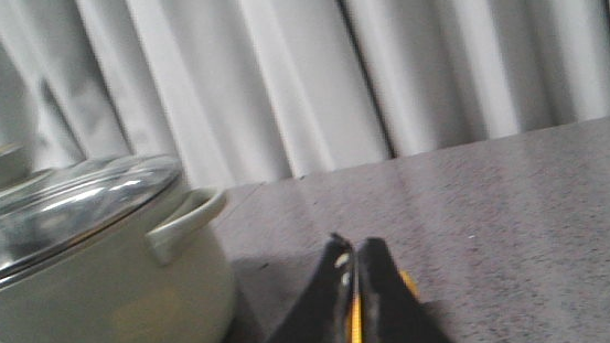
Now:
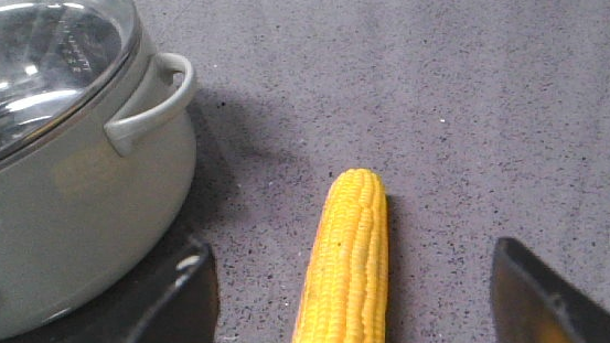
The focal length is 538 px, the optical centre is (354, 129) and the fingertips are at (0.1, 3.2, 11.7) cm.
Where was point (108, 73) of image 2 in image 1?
[146, 196]
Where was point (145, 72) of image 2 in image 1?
[181, 203]
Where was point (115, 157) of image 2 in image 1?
[152, 265]
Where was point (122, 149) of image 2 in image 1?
[161, 256]
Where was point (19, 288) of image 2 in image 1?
out of view
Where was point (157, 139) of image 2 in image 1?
[192, 258]
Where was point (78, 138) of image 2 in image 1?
[119, 244]
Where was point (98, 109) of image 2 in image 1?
[137, 224]
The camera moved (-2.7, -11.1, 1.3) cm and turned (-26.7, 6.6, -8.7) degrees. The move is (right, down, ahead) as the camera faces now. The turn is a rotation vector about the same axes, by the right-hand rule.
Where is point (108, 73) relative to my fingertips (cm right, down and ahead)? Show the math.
Match in image 1: (146, 196)
Lens distortion: small
Corrected for the turn = (146, 196) rotated by (26.7, -6.6, 8.7) degrees = (64, -109)
Shift in y = -109 − 73 = -182 px
Pixels from centre = -109 − 129 = -238 px
Depth = (focal length × move down − pixels from centre × move ahead) / shift = (538 × (-11.1) − (-238) × 1.3) / (-182) = (-5971.8 − (-309.4)) / (-182) = -5662.4 / (-182) = 31.1 cm
Right of the camera ≈ -14.0 cm
Down from the camera ≈ -3.2 cm
From the fingertips = (right, down, depth) − fingertips = (-14.0, -3.2, 31.1) − (0.1, 3.2, 11.7) = (-14.1, -6.4, 19.4) cm
Between the fingers? no
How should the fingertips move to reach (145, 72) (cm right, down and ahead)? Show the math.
Match in image 1: (181, 203)
Lens distortion: small
Corrected for the turn = (181, 203) rotated by (26.7, -6.6, 8.7) degrees = (106, -93)
Shift in y = -93 − 72 = -165 px
Pixels from centre = -93 − 129 = -222 px
Depth = (focal length × move down − pixels from centre × move ahead) / shift = (538 × (-11.1) − (-222) × 1.3) / (-165) = (-5971.8 − (-288.6)) / (-165) = -5683.2 / (-165) = 34.4 cm
Right of the camera ≈ -13.2 cm
Down from the camera ≈ -3.6 cm
From the fingertips = (right, down, depth) − fingertips = (-13.2, -3.6, 34.4) − (0.1, 3.2, 11.7) = (-13.3, -6.8, 22.7) cm
Between the fingers? no
